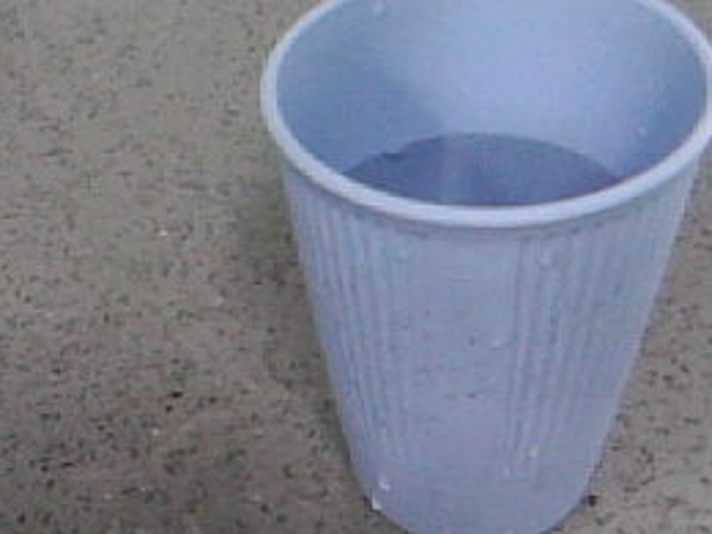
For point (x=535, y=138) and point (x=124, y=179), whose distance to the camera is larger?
point (x=124, y=179)
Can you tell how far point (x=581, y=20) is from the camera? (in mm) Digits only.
273
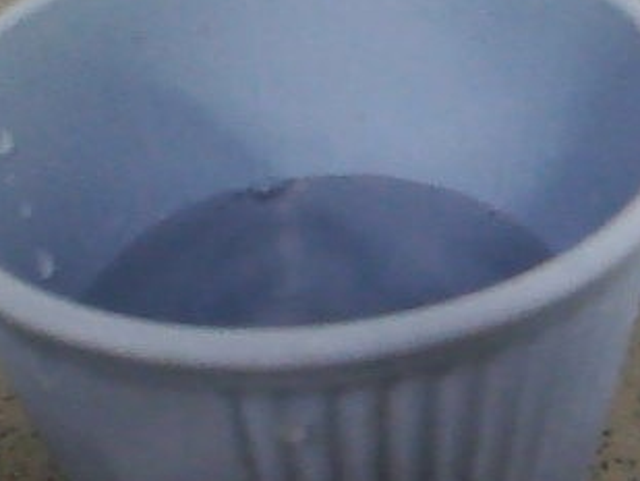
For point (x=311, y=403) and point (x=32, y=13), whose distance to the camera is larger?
point (x=32, y=13)
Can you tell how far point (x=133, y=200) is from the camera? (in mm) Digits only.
135
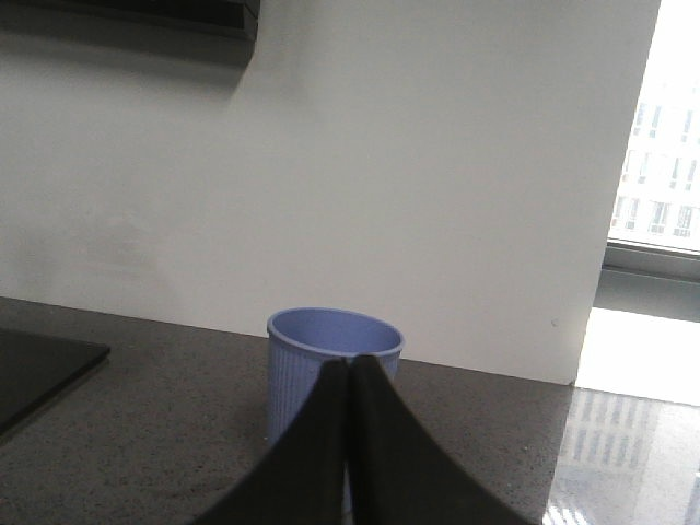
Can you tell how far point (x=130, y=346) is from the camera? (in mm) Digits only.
513
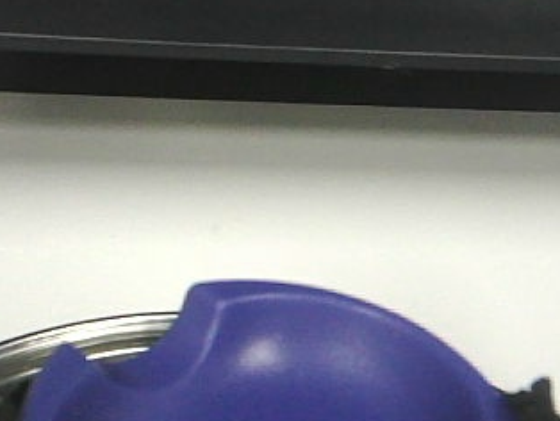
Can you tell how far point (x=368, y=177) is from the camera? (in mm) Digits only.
420
